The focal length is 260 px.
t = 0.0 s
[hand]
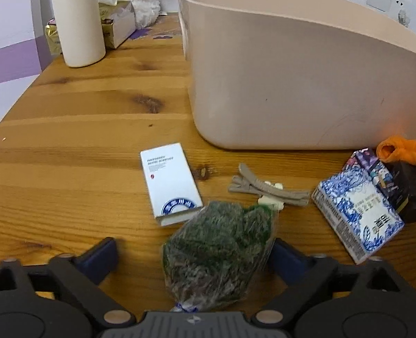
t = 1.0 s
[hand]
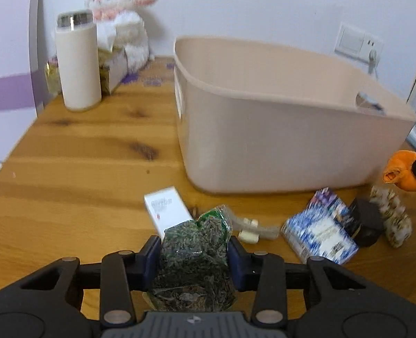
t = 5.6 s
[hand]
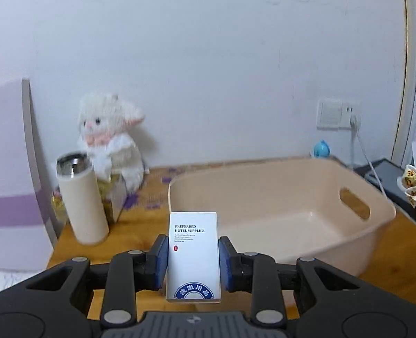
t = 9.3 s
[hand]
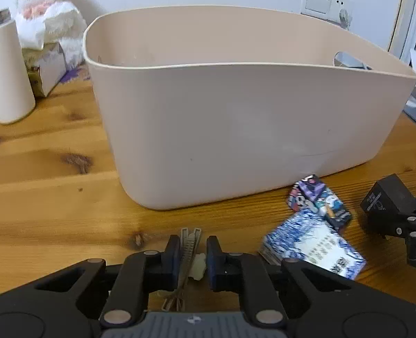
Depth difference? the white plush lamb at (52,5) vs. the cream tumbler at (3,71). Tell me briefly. About 0.091 meters further away.
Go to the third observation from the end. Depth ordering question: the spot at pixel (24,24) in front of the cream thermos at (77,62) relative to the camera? no
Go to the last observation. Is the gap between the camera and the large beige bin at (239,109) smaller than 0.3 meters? yes
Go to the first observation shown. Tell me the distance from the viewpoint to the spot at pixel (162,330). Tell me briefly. It's roughly 0.053 meters from the lens.
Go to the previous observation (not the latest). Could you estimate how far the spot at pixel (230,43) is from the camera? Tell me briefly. 0.578 meters, roughly.
